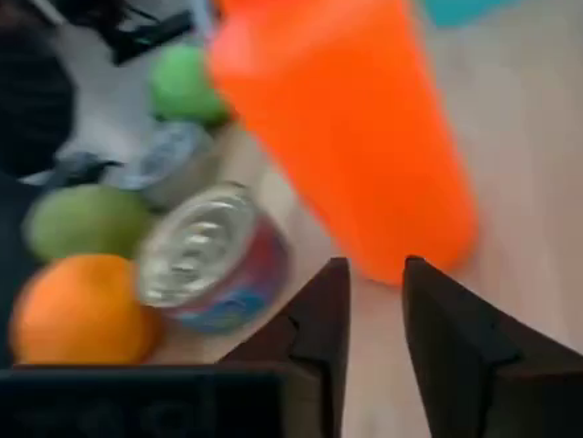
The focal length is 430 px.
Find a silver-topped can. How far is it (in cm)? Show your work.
Location: (214, 252)
Endpoints: (159, 307), (269, 218)
Span in pixels = √((269 - 159)² + (307 - 218)²) = 141 px
Real span ≈ 7.6 cm
Distance = focal length · real span / span in pixels = 430 · 7.6 / 141 = 23.2 cm
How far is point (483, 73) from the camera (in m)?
0.307
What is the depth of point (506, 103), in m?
0.274
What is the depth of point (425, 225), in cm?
18.5
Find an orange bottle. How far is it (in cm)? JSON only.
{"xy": [317, 60], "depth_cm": 13.3}
